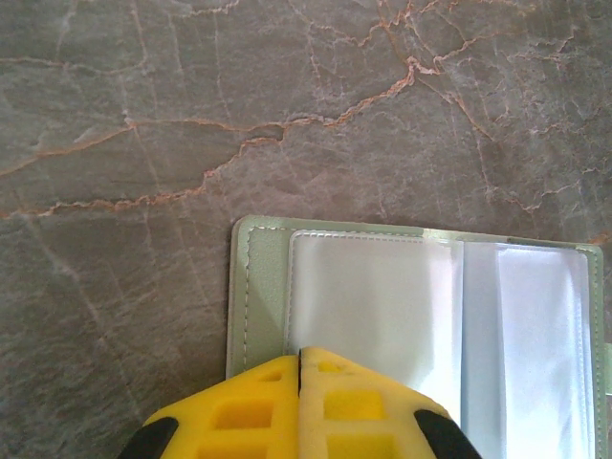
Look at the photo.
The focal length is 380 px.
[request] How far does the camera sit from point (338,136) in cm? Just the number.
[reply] 10.7
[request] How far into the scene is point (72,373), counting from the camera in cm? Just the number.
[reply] 7.5
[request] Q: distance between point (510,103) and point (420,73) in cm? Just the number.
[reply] 4.8
